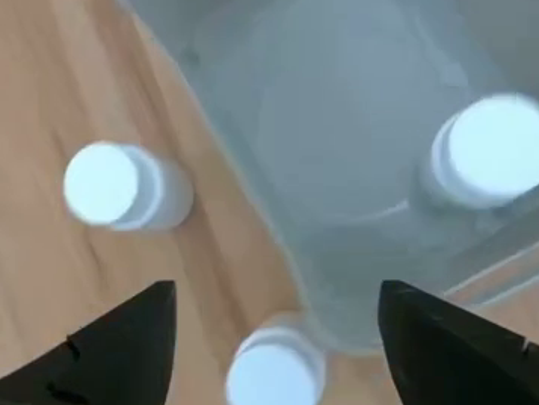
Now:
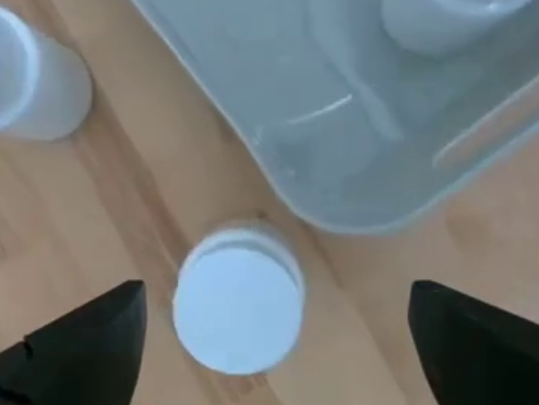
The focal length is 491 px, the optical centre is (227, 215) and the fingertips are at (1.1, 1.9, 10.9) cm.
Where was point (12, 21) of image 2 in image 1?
[149, 161]
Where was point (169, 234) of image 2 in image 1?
[235, 314]
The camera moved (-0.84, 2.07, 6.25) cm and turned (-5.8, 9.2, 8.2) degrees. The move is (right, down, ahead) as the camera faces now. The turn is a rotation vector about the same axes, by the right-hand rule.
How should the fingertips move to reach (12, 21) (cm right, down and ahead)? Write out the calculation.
Same point in image 1: (149, 161)
Lens distortion: small
Corrected for the turn = (149, 161) rotated by (5.8, -9.2, -8.2) degrees = (52, 125)
Disparity in y = 125 − 21 = 104 px
Pixels from centre = 125 − 215 = -90 px
Depth = (focal length × move down − pixels from centre × move ahead) / disparity = (491 × 2.07 − (-90) × 6.25) / 104 = (1016.37 − (-562.5)) / 104 = 1578.87 / 104 = 15.2 cm
Right of the camera = (x − centre x) × depth / focal length = (12 − 227) × 15.2 / 491 = -6.7 cm
Down from the camera = (y − centre y) × depth / focal length = (21 − 215) × 15.2 / 491 = -6.0 cm
Offset = (right, down, depth) − fingertips = (-6.7, -6.0, 15.2) − (1.1, 1.9, 10.9) = (-7.8, -7.9, 4.3) cm
Is that point where the fingertips would close? no
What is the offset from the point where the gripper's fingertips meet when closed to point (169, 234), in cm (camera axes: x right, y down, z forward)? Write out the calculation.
Same point in image 1: (235, 314)
Lens distortion: small
Corrected for the turn = (235, 314) rotated by (5.8, -9.2, -8.2) degrees = (167, 267)
Disparity in y = 267 − 234 = 33 px
Pixels from centre = 267 − 215 = 52 px
Depth = (focal length × move down − pixels from centre × move ahead) / disparity = (491 × 2.07 − 52 × 6.25) / 33 = (1016.37 − 325) / 33 = 691.37 / 33 = 21.0 cm
Right of the camera = (x − centre x) × depth / focal length = (169 − 227) × 21.0 / 491 = -2.5 cm
Down from the camera = (y − centre y) × depth / focal length = (234 − 215) × 21.0 / 491 = 0.8 cm
Offset = (right, down, depth) − fingertips = (-2.5, 0.8, 21.0) − (1.1, 1.9, 10.9) = (-3.6, -1.1, 10.1) cm
Is that point where the fingertips would close? no
